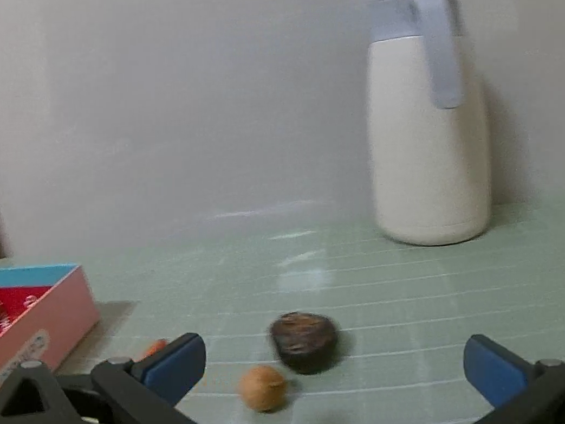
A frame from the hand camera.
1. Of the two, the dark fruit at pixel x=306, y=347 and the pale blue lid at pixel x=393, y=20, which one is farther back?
The pale blue lid
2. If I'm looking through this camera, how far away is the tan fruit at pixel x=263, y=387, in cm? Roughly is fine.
21cm
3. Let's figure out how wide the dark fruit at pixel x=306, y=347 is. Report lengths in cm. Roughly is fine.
4cm
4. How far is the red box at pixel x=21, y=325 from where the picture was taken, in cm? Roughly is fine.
23cm
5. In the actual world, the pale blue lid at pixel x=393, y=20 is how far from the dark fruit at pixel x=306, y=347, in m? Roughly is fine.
0.31m
